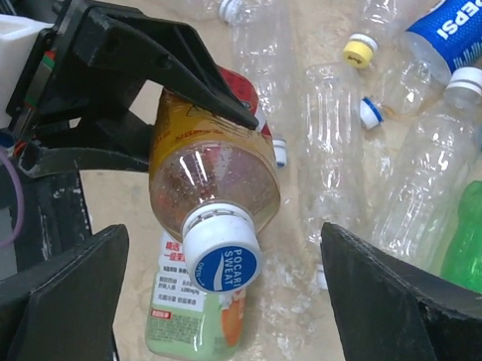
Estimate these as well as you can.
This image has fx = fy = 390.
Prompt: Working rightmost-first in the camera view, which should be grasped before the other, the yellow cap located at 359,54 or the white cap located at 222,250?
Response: the yellow cap

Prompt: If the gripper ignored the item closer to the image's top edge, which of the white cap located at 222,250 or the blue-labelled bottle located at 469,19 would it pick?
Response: the white cap

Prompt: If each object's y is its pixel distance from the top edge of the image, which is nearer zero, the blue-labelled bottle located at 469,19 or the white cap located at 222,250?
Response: the blue-labelled bottle

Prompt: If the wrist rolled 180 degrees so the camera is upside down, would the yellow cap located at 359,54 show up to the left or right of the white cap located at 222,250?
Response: left

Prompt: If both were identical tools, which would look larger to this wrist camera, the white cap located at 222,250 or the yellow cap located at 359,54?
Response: the white cap

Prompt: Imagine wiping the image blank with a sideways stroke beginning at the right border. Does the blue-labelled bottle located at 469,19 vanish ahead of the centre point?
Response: yes

